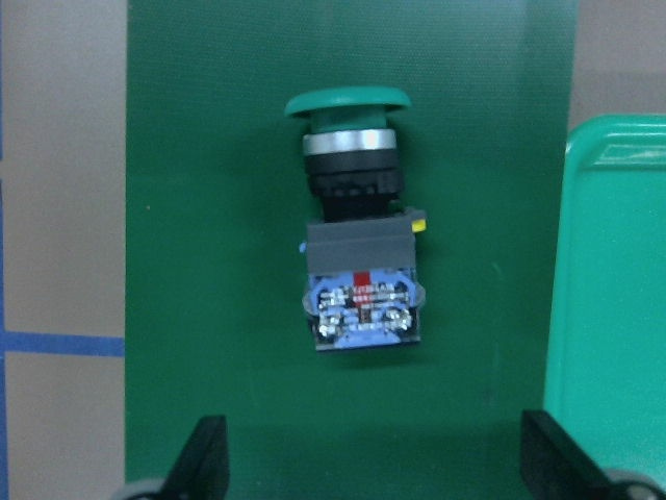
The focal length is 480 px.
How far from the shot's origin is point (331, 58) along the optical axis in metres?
0.17

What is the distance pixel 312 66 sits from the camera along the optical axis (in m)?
0.17

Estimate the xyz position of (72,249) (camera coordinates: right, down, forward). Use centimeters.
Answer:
(-12.7, 0.0, 23.4)

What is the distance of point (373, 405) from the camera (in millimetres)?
177

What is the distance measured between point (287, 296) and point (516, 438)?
9.9 centimetres

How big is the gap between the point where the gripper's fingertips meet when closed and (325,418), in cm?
2.4

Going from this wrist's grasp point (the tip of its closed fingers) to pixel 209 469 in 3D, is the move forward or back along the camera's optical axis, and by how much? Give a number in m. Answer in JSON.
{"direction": "back", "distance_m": 0.034}

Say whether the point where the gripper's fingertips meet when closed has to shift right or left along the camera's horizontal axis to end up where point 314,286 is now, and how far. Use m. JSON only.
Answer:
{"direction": "left", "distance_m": 0.018}

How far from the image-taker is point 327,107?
14.8 cm

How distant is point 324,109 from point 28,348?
19.6 centimetres

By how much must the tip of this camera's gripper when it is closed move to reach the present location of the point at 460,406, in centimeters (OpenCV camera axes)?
(3.4, 0.0, 1.7)

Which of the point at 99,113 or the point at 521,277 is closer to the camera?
the point at 521,277

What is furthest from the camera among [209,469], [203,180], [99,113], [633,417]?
[633,417]

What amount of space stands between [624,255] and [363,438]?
16.3 cm

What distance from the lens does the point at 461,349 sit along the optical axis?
0.575 ft

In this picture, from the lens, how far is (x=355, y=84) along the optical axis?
16.8cm

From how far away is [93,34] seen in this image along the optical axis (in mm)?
226

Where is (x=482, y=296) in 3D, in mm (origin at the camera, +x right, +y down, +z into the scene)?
(53, 17, 173)

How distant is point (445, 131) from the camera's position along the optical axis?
0.17 meters

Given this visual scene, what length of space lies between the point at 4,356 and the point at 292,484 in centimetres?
16.3

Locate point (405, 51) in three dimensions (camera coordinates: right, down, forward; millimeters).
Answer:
(24, -68, 167)

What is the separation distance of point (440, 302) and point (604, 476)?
7.5 cm

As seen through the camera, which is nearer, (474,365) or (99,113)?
(474,365)

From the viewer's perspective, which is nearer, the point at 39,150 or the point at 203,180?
the point at 203,180

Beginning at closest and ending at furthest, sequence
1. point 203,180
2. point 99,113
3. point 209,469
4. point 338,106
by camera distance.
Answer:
1. point 209,469
2. point 338,106
3. point 203,180
4. point 99,113

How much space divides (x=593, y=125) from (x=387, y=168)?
0.390 feet

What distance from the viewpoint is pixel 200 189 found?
0.557 feet
